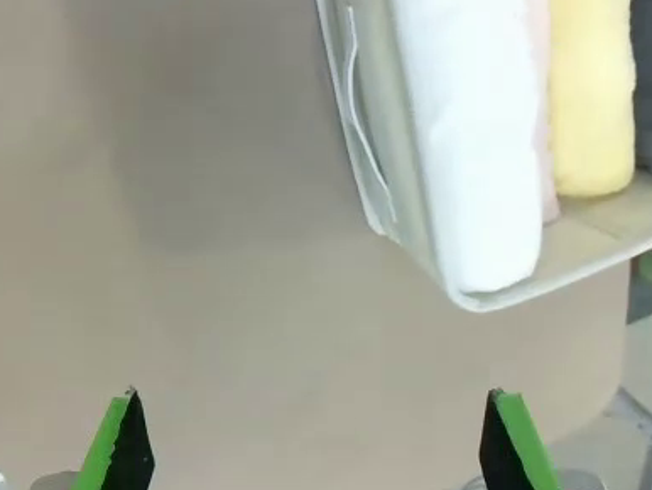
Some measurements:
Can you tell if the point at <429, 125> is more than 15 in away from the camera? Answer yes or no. No.
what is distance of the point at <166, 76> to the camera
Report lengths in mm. ~368 mm.
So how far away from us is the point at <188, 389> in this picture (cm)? ~45.7 cm.
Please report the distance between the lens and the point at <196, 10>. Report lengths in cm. ~35.9 cm.
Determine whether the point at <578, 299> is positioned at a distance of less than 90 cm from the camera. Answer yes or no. Yes.
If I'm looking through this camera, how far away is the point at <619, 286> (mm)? ~554 mm.
